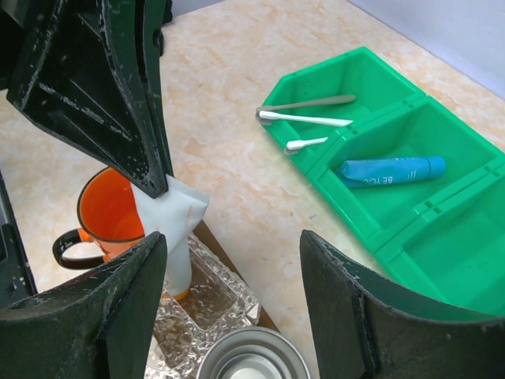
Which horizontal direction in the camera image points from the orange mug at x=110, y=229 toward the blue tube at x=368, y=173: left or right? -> right
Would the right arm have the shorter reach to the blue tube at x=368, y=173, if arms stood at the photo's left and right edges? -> yes
